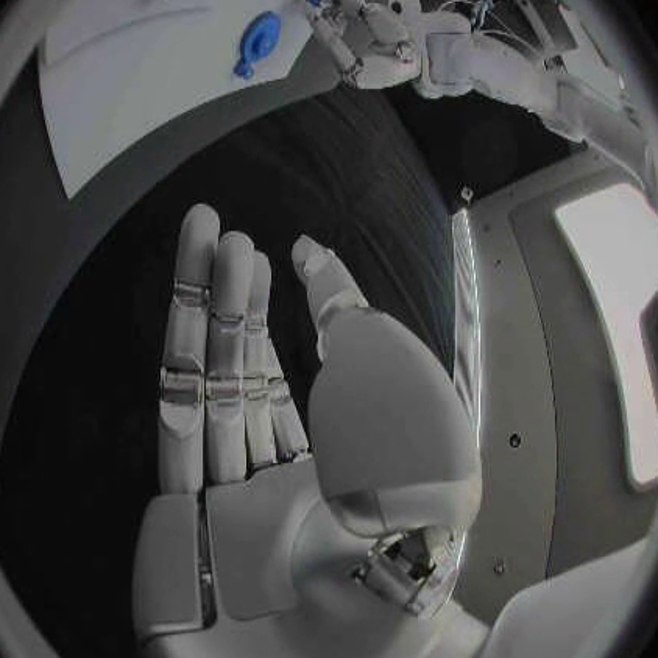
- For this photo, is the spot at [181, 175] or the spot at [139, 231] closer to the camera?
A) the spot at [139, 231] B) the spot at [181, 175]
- A
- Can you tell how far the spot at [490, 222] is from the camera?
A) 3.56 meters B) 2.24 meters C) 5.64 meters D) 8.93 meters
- B
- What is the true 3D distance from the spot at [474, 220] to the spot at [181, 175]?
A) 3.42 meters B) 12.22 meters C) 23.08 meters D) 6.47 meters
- A
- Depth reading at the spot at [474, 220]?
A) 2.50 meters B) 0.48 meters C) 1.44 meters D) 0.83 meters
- A
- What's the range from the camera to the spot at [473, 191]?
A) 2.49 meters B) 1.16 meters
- A
